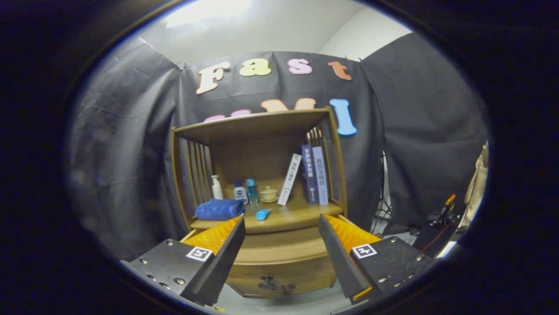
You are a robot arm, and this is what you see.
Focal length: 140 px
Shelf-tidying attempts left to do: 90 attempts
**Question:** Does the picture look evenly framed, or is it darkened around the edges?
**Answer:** The edges are dark, with the scene showing inside a rounded fisheye-like view.

**Question:** Estimate the distance that separates the small blue tube @ (x=263, y=213) and the white pump bottle @ (x=216, y=187). Answer in cm.
**Answer:** The small blue tube @ (x=263, y=213) and the white pump bottle @ (x=216, y=187) are 30.8 cm apart.

**Question:** Guess how far the folded blue towel @ (x=219, y=209) is from the lens. Answer in cm.
**Answer:** By my estimate, the folded blue towel @ (x=219, y=209) is 44.3 cm from the camera.

**Question:** Please determine whether the white pump bottle @ (x=216, y=187) is closer to the camera than pixel (x=338, y=224). Answer yes or no.
**Answer:** No

**Question:** From the viewpoint of this shot, is the countertop @ (x=301, y=214) under 100 cm away? Answer yes or no.
**Answer:** Yes

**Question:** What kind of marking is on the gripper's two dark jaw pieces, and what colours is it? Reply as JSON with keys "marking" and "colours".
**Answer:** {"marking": "square fiducial-style tag", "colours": ["black", "white"]}

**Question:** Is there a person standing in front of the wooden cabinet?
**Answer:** No, there is nobody in front of the cabinet.

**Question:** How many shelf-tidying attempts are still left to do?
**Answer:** There are 90 attempts left to do.

